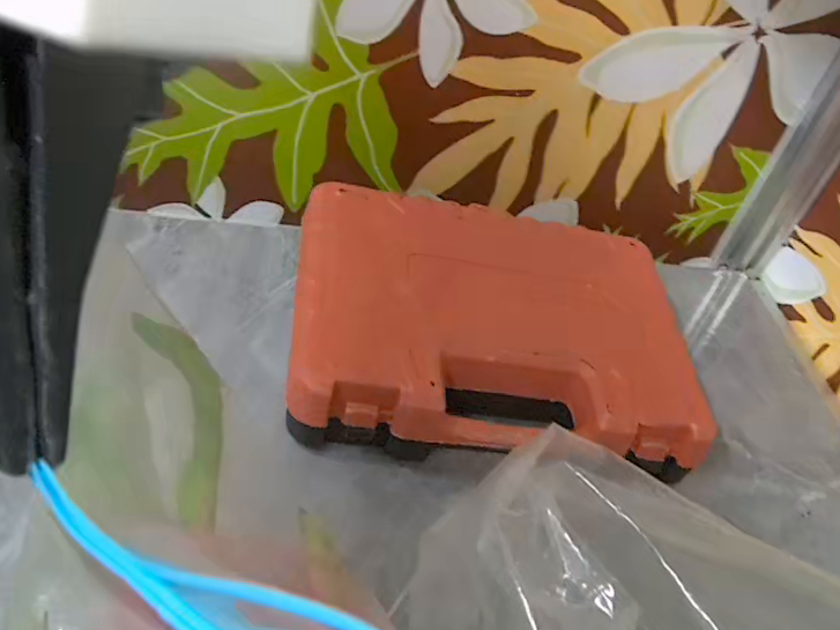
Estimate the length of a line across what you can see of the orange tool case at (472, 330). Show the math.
Physical span ≈ 26.2 cm
Opposite edges: (296, 313), (687, 351)
Apparent span = sqrt((687 - 296)^2 + (351 - 313)^2) = 393 px
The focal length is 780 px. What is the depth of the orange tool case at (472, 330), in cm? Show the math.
Distance from the camera = focal length * physical span / apparent span = 780 * 26.2 / 393 = 52.0 cm
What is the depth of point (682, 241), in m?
0.77
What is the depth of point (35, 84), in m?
0.14
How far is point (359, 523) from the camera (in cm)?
43.8
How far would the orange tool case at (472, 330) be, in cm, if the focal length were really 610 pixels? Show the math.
Distance from the camera = focal length * physical span / apparent span = 610 * 26.2 / 393 = 40.7 cm
